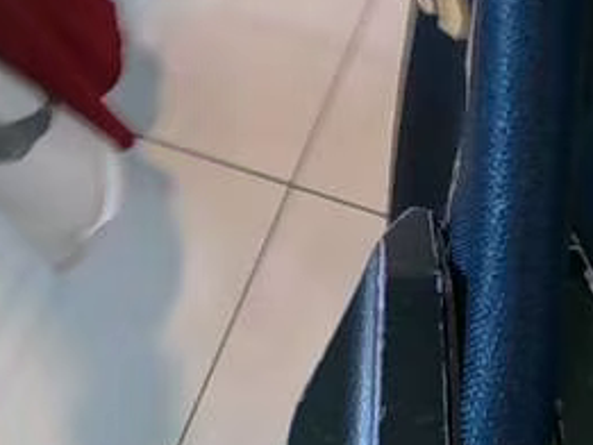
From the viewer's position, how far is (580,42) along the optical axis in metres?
0.071

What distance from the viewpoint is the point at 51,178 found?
0.769m

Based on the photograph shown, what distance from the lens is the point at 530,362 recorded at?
2.75 inches

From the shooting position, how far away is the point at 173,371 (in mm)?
994

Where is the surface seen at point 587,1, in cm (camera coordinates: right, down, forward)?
(2.3, -1.8, 7.1)

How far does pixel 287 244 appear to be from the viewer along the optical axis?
1014 millimetres

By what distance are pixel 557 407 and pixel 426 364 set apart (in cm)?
1.0

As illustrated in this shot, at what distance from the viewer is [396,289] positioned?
0.079 meters

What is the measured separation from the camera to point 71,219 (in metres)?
0.808

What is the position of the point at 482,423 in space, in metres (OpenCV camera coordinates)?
(0.014, 0.015, 0.070)

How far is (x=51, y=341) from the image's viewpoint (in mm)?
1038

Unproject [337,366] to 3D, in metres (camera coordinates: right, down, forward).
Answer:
(0.004, 0.012, 0.078)

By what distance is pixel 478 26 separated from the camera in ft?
0.246
